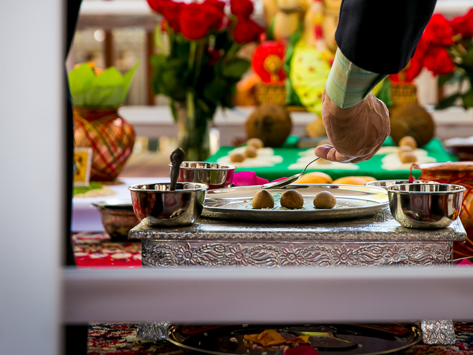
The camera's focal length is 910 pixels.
the silver tray at (x=341, y=210) vs the silver bowl at (x=425, y=204) bigger - The silver tray.
the green cloth at (x=335, y=174) depth from viewpoint - 182cm.
measured depth of the rose bouquet at (x=201, y=61) - 236cm.
